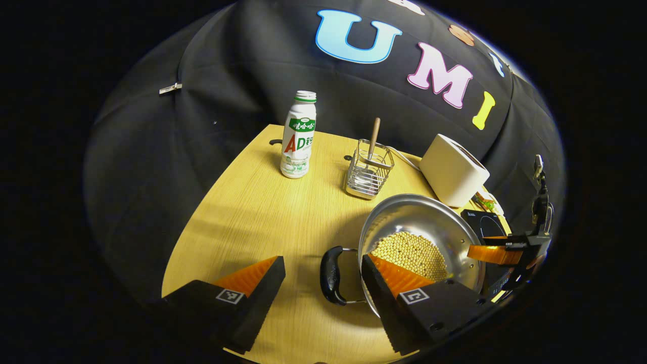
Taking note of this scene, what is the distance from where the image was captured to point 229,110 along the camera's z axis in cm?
48.0

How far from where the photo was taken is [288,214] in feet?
0.882

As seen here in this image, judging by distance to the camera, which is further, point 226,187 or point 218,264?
point 226,187

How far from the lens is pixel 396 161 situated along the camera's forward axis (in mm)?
544

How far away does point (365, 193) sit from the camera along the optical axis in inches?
13.07

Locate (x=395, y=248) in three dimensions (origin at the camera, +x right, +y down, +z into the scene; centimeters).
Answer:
(11.7, 12.2, 24.5)

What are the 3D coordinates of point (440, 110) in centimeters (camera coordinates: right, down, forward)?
(53.8, -40.2, 55.3)

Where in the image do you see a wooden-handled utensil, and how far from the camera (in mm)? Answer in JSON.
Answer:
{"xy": [373, 137], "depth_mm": 347}

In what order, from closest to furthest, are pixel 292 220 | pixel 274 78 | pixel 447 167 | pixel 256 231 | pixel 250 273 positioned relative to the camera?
pixel 250 273 < pixel 256 231 < pixel 292 220 < pixel 447 167 < pixel 274 78

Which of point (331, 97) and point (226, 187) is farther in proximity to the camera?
point (331, 97)

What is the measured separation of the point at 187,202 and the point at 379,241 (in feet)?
2.254

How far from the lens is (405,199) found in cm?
25.9

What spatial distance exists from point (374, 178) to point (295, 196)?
0.169 meters

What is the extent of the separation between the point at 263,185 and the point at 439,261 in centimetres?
38.5

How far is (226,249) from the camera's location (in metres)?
0.187

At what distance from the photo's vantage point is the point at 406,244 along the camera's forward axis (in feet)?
0.827

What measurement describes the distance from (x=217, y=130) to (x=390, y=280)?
28.71 inches

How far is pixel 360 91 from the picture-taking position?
534 millimetres

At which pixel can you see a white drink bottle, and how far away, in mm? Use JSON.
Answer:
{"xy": [298, 135], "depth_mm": 269}

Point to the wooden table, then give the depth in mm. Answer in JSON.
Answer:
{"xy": [252, 212], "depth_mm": 251}

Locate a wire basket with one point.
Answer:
(368, 169)
